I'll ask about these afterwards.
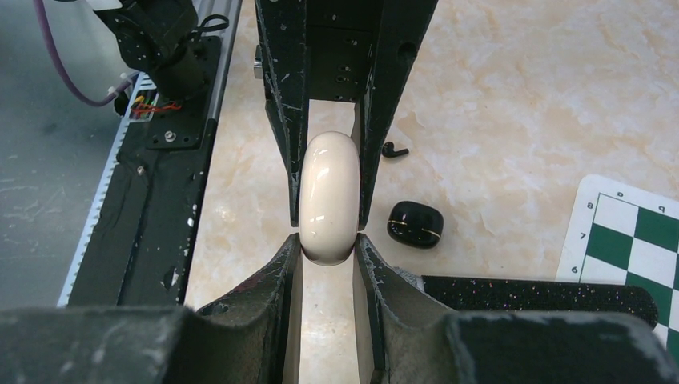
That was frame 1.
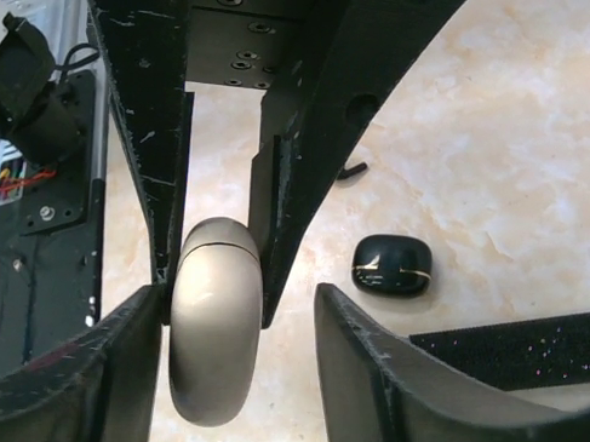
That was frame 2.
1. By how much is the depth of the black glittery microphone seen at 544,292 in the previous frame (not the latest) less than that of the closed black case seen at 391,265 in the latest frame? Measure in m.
0.065 meters
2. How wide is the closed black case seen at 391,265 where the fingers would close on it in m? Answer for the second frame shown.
about 0.053 meters
